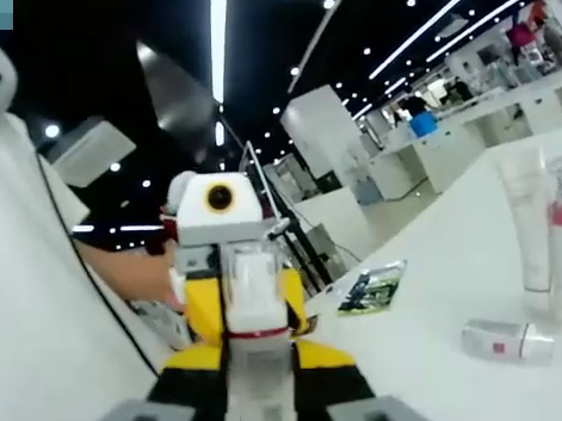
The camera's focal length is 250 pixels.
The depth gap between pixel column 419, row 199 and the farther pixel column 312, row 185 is 1.97 metres.
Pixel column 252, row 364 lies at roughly 0.10 metres from the camera.
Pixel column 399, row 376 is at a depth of 0.22 metres.
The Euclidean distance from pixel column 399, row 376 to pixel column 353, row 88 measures 5.61 metres.
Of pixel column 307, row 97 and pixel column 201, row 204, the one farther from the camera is pixel column 307, row 97.
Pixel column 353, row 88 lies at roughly 4.82 metres from the camera.
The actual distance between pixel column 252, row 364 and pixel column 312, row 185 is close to 4.85 metres.
